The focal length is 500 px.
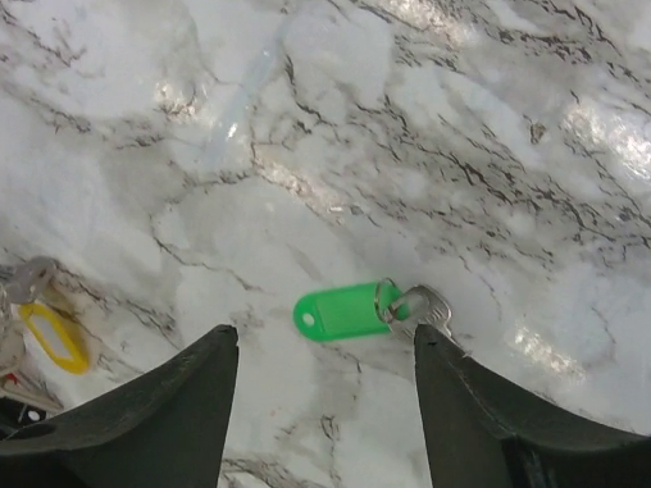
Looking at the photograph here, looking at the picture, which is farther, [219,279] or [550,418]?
[219,279]

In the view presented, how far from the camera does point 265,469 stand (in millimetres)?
244

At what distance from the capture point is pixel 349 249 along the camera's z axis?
202 millimetres

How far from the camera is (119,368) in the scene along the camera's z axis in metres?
0.255

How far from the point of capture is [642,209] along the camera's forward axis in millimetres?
167

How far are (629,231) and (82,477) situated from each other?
0.177 metres

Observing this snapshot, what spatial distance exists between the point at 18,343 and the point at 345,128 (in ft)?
0.688

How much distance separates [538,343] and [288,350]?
0.104 meters

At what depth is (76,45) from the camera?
0.214 metres

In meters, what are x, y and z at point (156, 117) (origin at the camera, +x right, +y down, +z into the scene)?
(-0.069, -0.052, 0.212)

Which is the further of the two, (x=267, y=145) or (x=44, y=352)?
(x=44, y=352)

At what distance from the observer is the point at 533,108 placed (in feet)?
0.555

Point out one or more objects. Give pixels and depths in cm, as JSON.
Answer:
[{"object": "green-tagged key", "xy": [344, 313], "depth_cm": 20.8}, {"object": "marble table", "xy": [546, 114], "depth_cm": 16.9}]

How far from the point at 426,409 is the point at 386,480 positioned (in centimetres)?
11.9

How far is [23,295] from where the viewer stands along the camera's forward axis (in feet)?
0.818

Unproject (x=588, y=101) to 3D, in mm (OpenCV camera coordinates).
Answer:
(87, -47, 164)

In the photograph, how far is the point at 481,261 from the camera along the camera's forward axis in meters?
0.188

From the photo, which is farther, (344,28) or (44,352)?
(44,352)
